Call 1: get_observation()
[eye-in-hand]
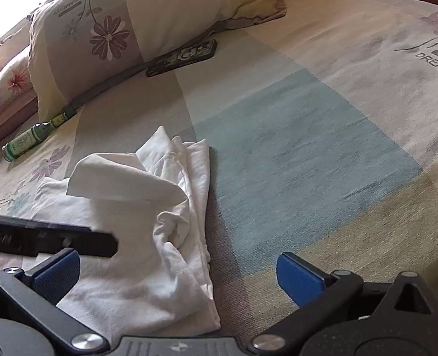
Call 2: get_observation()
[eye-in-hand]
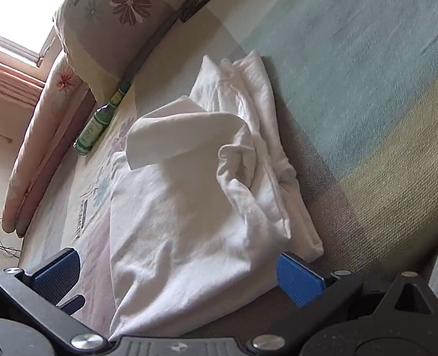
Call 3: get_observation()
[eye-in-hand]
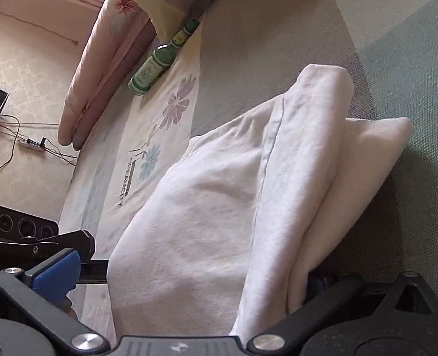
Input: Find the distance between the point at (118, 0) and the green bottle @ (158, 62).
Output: 34.5 centimetres
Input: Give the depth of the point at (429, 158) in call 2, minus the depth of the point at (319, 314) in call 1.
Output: 7.0 centimetres
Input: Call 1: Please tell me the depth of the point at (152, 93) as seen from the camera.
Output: 57.2 centimetres
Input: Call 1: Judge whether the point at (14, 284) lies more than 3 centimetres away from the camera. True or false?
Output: true
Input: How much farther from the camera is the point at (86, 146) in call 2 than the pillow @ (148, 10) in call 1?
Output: 16.4 centimetres
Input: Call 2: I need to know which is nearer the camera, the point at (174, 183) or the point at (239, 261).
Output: the point at (239, 261)
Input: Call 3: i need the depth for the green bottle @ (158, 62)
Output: 62.2 centimetres
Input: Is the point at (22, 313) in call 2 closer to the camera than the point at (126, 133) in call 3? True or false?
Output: true
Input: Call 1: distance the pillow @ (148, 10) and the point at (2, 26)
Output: 257.0 centimetres
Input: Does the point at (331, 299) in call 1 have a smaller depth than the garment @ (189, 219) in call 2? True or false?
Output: true
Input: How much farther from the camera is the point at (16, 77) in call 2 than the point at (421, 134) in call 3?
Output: 208.3 centimetres
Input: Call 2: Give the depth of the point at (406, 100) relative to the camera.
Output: 16.1 centimetres
